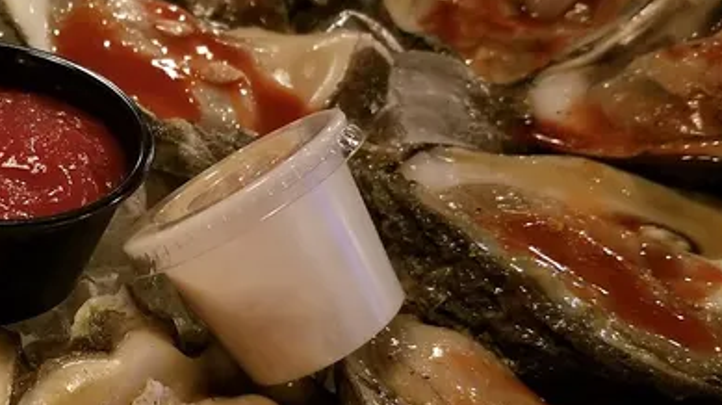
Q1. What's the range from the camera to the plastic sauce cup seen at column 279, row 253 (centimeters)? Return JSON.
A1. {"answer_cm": 28.8}

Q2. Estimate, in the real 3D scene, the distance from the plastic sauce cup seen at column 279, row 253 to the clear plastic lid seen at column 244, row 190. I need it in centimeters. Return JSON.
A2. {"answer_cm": 1.3}

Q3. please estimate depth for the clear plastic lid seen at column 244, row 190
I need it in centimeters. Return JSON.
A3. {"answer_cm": 28.6}

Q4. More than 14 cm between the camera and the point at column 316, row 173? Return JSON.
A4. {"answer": true}

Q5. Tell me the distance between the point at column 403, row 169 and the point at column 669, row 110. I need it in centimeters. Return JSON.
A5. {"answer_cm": 7.3}

